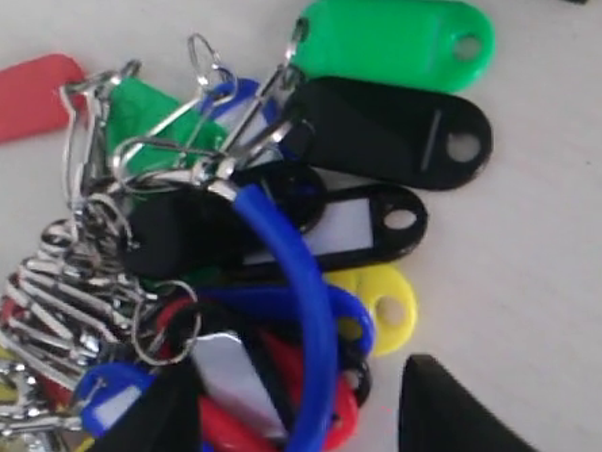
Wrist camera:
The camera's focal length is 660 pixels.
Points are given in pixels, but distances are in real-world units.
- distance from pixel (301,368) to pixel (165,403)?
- 1.9 inches
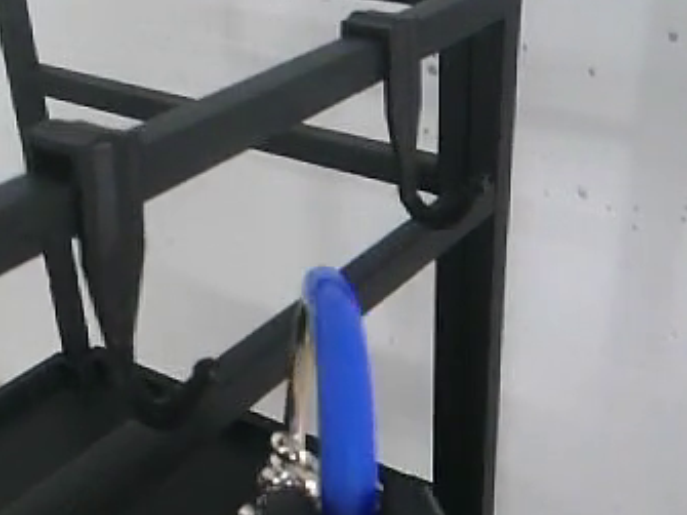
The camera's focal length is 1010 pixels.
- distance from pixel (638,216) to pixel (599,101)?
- 1.9 inches
